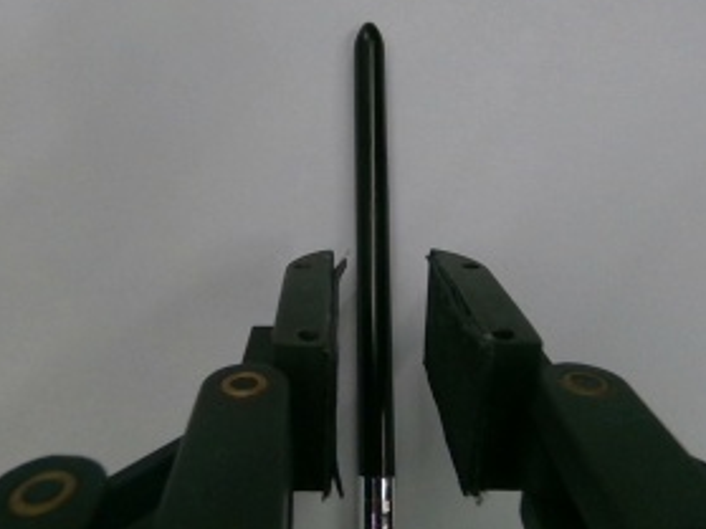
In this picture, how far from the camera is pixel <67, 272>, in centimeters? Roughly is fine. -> 12 centimeters.
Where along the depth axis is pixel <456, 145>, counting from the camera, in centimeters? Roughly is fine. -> 13 centimeters.
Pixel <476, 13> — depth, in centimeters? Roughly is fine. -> 14 centimeters.
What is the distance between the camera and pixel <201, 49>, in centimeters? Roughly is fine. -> 13 centimeters.
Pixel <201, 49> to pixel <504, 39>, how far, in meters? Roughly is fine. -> 0.07 meters.
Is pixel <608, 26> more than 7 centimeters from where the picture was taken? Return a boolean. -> True
